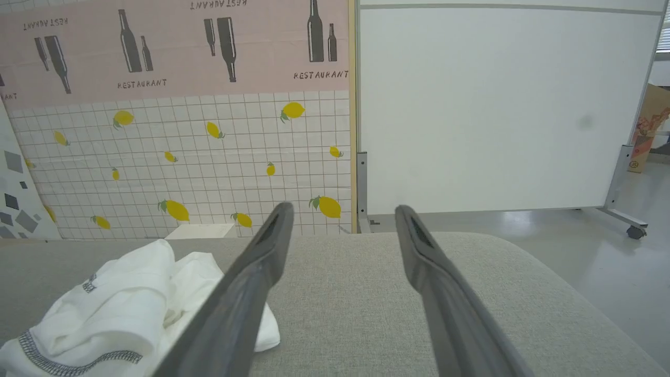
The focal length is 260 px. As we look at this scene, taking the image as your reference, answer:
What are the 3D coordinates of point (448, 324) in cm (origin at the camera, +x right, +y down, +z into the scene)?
(2.8, 3.3, 6.2)

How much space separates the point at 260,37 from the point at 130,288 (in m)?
0.778

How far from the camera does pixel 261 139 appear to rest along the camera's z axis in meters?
0.876

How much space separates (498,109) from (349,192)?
67.1 cm

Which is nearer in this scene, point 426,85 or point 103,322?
point 103,322

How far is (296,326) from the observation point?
0.272 metres

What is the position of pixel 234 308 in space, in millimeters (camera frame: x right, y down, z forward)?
(-25, 30, 64)

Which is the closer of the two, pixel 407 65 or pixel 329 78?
pixel 329 78

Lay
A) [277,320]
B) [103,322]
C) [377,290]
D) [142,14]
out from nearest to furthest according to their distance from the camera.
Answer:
[103,322] → [277,320] → [377,290] → [142,14]

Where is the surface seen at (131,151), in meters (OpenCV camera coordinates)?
(-0.721, -0.127, 0.898)

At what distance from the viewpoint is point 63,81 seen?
815 mm

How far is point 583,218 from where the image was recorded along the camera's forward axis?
1169 mm

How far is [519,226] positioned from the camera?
115.5 cm

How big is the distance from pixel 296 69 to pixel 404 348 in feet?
2.578

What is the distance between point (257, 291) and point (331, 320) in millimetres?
235

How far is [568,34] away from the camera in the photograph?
0.899 m

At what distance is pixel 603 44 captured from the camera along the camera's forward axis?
2.957 feet

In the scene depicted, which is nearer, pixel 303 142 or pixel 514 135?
pixel 303 142

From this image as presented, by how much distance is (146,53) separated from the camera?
787 millimetres

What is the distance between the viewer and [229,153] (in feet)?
2.932

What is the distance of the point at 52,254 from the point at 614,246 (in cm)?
168.4

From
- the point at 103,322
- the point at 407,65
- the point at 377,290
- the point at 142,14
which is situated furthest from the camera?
the point at 407,65

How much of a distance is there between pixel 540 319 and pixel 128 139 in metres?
1.173
